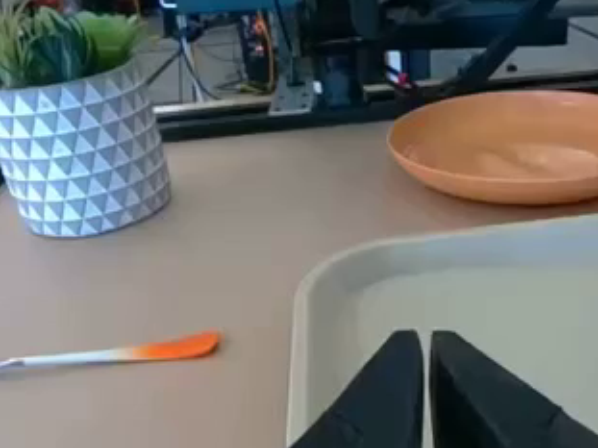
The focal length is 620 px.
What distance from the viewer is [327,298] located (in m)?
0.389

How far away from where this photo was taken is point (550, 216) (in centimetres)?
48.1

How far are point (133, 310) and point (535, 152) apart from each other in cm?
41.2

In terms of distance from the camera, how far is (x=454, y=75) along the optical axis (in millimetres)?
871

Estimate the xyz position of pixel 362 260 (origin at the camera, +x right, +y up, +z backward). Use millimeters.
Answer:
(44, -25, -417)

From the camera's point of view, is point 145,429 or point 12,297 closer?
point 145,429

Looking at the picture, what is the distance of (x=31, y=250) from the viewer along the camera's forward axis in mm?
559

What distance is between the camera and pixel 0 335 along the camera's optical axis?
1.426ft

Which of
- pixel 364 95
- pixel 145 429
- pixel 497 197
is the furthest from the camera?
pixel 364 95

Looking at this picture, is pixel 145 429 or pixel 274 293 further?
pixel 274 293

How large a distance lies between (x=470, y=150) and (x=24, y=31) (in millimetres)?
418

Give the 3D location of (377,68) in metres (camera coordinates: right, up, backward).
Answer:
(0.108, 0.209, -0.841)

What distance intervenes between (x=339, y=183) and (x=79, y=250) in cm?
23.9

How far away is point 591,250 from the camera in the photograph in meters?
0.403

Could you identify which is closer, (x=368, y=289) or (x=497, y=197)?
(x=368, y=289)

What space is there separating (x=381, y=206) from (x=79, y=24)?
0.300 metres

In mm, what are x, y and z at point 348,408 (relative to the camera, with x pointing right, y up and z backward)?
(6, -22, -73)

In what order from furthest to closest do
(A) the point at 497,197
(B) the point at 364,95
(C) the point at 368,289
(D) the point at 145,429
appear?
(B) the point at 364,95, (A) the point at 497,197, (C) the point at 368,289, (D) the point at 145,429

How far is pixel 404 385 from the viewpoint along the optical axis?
8.0 centimetres

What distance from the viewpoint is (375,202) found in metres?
0.550

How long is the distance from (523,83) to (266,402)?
70.5 cm

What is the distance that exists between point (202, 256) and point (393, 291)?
0.570 ft

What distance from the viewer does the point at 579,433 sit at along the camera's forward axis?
63 millimetres
